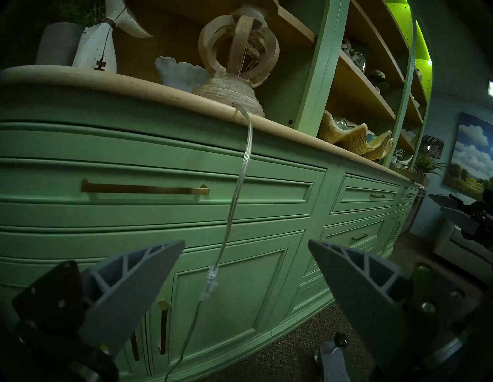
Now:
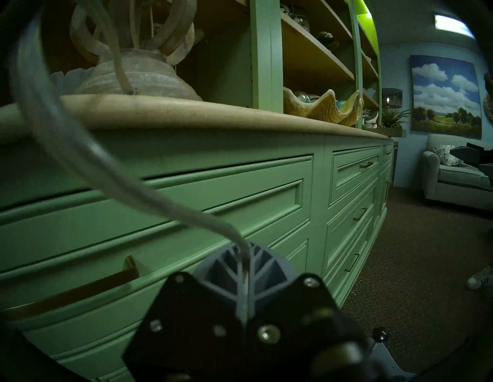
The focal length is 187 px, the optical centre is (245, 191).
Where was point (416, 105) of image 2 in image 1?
[453, 161]
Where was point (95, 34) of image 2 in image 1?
[214, 52]
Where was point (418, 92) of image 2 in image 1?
[459, 149]
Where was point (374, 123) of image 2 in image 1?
[405, 165]
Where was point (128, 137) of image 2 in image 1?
[227, 126]
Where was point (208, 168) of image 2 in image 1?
[256, 154]
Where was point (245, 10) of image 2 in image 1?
[312, 45]
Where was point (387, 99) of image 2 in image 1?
[428, 147]
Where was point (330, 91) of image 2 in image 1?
[364, 125]
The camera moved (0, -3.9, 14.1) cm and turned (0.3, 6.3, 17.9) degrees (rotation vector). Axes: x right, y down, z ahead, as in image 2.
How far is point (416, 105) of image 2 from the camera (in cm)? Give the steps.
In image 1: (453, 161)
Lens distortion: too large to triangulate
Depth by eye: about 234.1 cm
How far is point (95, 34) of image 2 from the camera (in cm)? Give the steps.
In image 1: (214, 52)
Lens distortion: too large to triangulate
Depth by eye: about 13.3 cm
